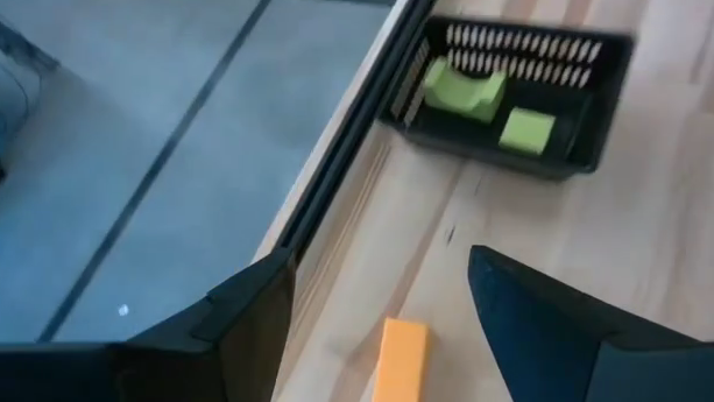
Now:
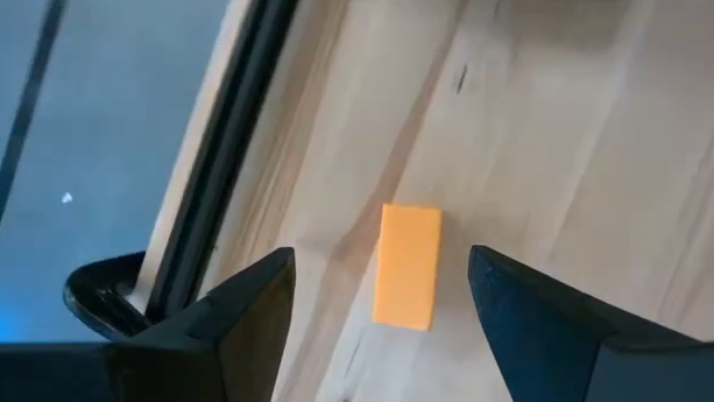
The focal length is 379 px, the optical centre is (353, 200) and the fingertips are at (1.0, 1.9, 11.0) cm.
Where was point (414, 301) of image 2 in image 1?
[404, 393]
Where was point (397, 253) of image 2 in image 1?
[394, 355]
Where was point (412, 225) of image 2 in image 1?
[405, 335]
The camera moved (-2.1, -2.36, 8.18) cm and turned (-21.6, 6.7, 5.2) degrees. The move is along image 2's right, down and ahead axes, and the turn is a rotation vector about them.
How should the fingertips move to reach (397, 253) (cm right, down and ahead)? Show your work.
In image 1: (394, 355)
Lens distortion: small
Without the rotation = (394, 355) rotated by (21.6, -6.7, -5.2) degrees = (354, 202)
Disparity in y = 202 - 253 = -51 px
Pixels from centre = 202 - 200 = 2 px
Depth = (focal length * move down - pixels from centre * move ahead) / disparity = (379 * (-2.36) - 2 * 8.18) / (-51) = (-894.44 - 16.36) / (-51) = -910.8 / (-51) = 17.9 cm
Right of the camera = (x - centre x) * depth / focal length = (397 - 353) * 17.9 / 379 = 2.1 cm
Down from the camera = (y - centre y) * depth / focal length = (253 - 200) * 17.9 / 379 = 2.5 cm
From the fingertips = (right, down, depth) - fingertips = (2.1, 2.5, 17.9) - (1.0, 1.9, 11.0) = (1.1, 0.6, 6.9) cm
Between the fingers? no
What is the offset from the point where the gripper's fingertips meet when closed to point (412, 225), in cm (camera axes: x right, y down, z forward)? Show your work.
In image 1: (405, 335)
Lens distortion: small
Without the rotation = (405, 335) rotated by (21.6, -6.7, -5.2) degrees = (363, 183)
Disparity in x = 363 - 412 = -49 px
Pixels from centre = 363 - 353 = 10 px
Depth = (focal length * move right - pixels from centre * move ahead) / disparity = (379 * (-2.1) - 10 * 8.18) / (-49) = (-795.9 - 81.8) / (-49) = -877.7 / (-49) = 17.9 cm
Right of the camera = (x - centre x) * depth / focal length = (412 - 353) * 17.9 / 379 = 2.8 cm
Down from the camera = (y - centre y) * depth / focal length = (225 - 200) * 17.9 / 379 = 1.2 cm
From the fingertips = (right, down, depth) - fingertips = (2.8, 1.2, 17.9) - (1.0, 1.9, 11.0) = (1.8, -0.7, 6.9) cm
Between the fingers? no
